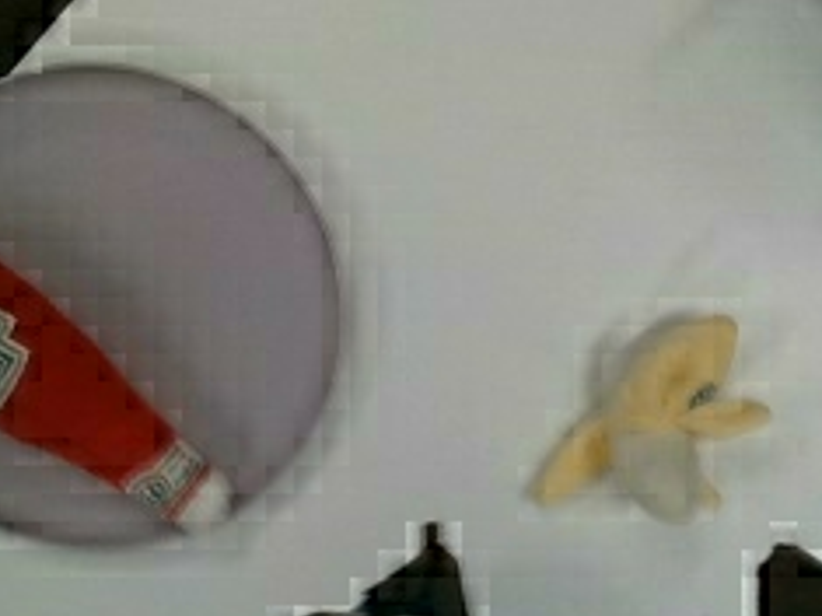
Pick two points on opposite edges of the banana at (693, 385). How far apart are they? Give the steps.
Real size: about 10.7 cm
Edge pixels: (622, 495), (735, 322)
Size in pixels = sqrt((735 - 622)^2 + (495 - 322)^2) = 207 px
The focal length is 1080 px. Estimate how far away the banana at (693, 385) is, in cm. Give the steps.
Depth = focal length * real size / size in pixels = 1080 * 10.7 / 207 = 55.8 cm
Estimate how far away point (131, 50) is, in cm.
55.9
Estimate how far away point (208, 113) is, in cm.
55.9
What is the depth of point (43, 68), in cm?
55.8
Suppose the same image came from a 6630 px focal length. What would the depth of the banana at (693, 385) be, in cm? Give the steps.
Depth = focal length * real size / size in pixels = 6630 * 10.7 / 207 = 342.7 cm
